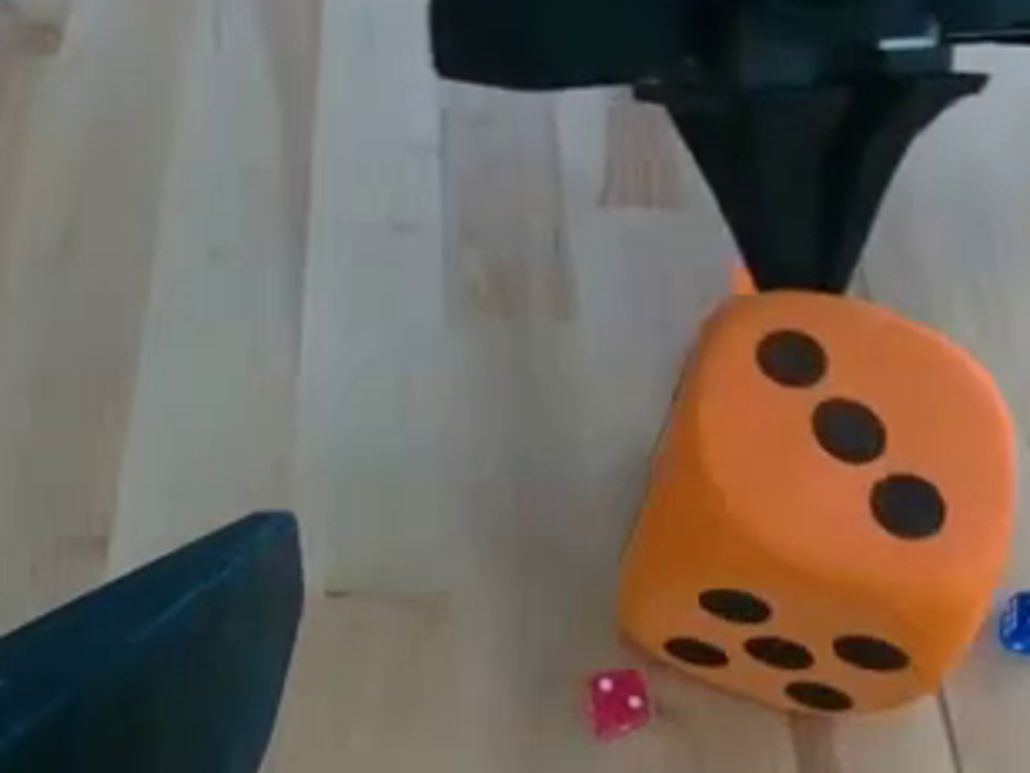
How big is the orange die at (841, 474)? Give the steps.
True size ~ 10.5 cm
Edge pixels: (767, 705), (893, 313)
Size in pixels = sqrt((893 - 767)**2 + (705 - 313)**2) = 412 px
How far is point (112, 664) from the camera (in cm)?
7.3
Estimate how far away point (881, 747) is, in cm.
28.9
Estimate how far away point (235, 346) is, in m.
0.33
